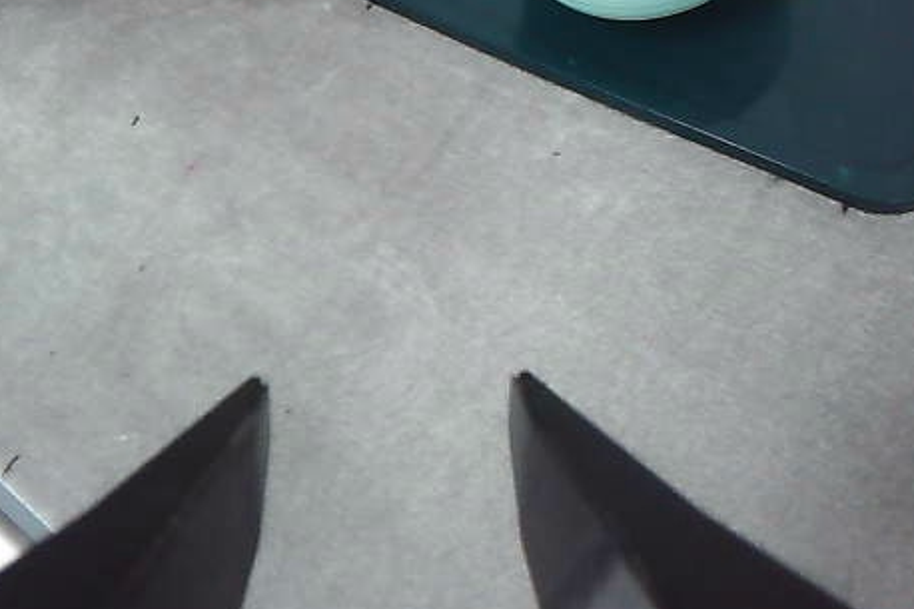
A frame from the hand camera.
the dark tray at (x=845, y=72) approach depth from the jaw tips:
22.3 centimetres
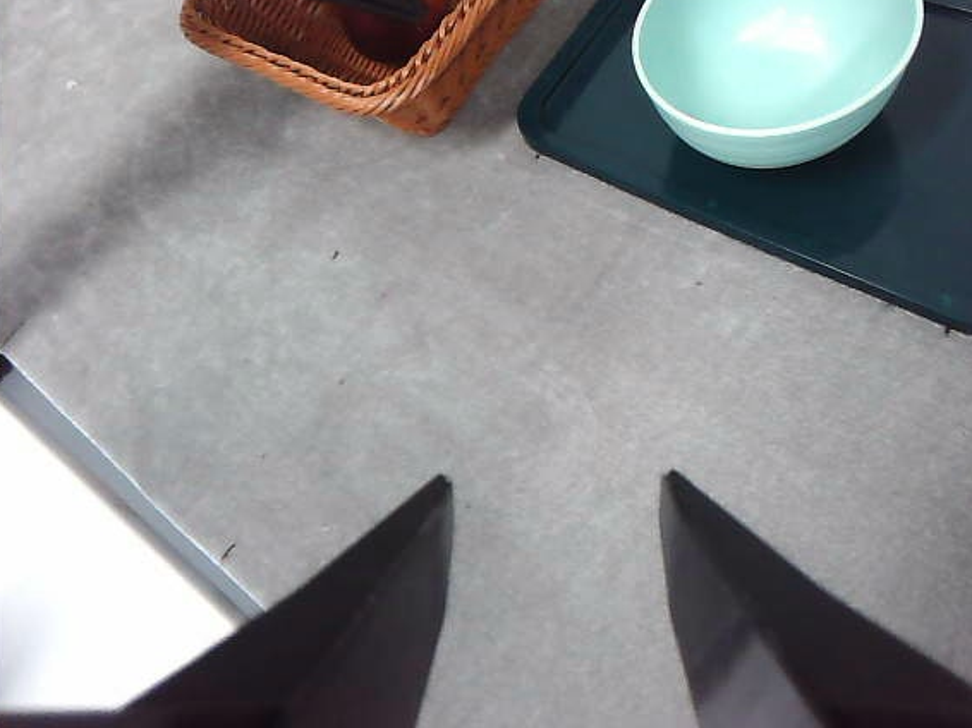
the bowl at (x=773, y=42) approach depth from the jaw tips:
30.4 centimetres
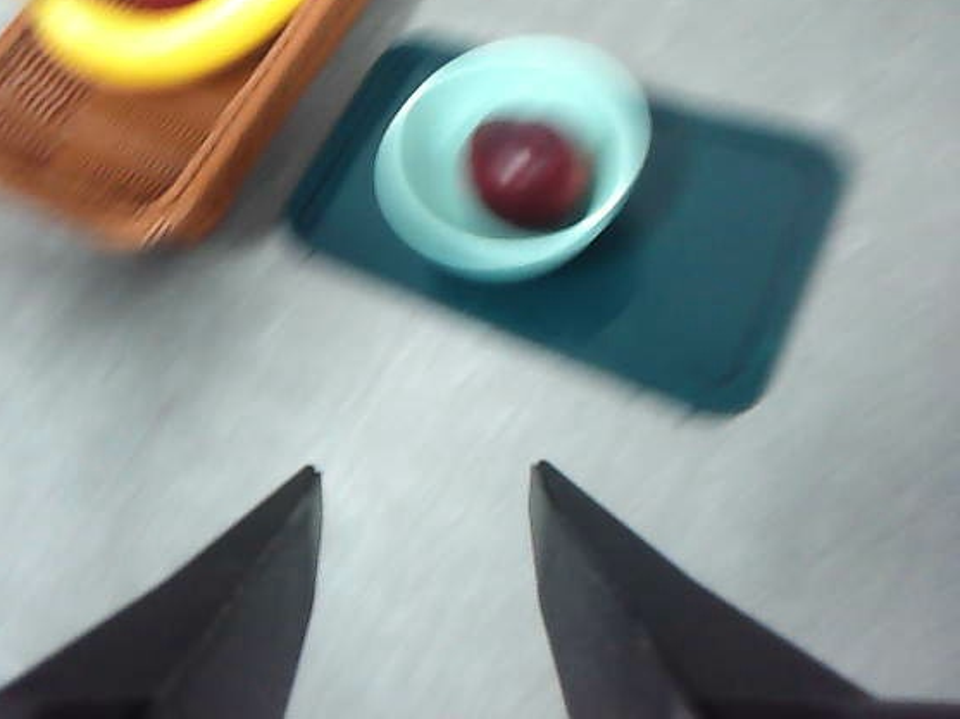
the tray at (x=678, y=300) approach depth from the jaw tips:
24.4 centimetres
